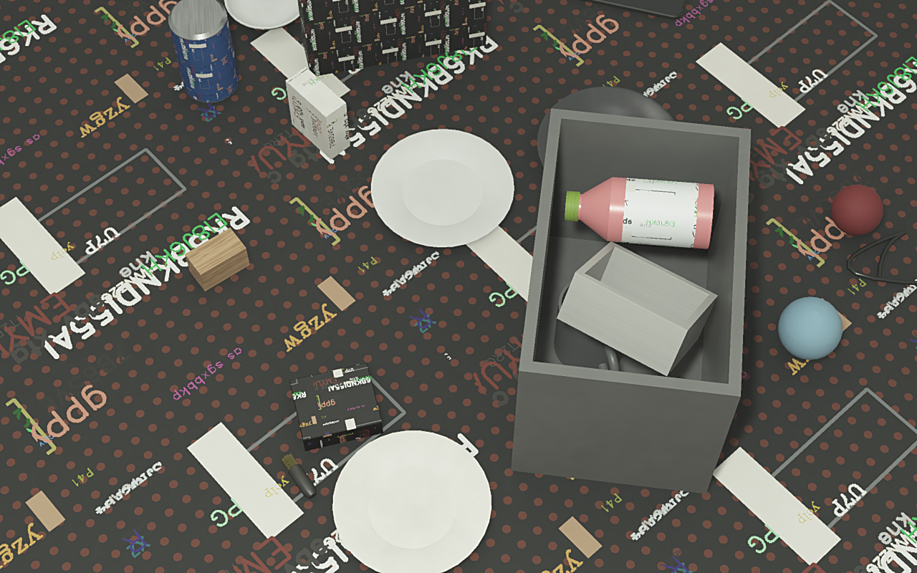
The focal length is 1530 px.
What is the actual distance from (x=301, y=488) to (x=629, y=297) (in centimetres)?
39.1

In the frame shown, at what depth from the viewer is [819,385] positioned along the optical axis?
1.62 m

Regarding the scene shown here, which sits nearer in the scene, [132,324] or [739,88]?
[132,324]

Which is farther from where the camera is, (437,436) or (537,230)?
(437,436)

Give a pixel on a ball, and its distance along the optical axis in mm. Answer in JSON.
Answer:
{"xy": [810, 328], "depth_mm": 1586}

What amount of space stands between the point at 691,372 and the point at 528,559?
27.5 centimetres

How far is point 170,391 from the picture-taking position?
1.62 m

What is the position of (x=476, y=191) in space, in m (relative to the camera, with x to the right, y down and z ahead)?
(0.020, -0.108, 1.743)

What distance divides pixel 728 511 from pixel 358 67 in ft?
2.27

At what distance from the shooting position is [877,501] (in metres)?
1.55

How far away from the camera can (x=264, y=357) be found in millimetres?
1637

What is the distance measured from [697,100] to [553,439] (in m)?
0.53

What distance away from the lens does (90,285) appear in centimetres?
168.2

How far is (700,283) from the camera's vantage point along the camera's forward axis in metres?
1.68

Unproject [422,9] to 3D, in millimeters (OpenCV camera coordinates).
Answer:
(-42, -322, 1775)

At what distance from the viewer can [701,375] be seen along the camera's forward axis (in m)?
1.62

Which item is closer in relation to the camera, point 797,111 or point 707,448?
point 707,448

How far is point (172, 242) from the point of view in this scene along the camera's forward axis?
5.615 ft
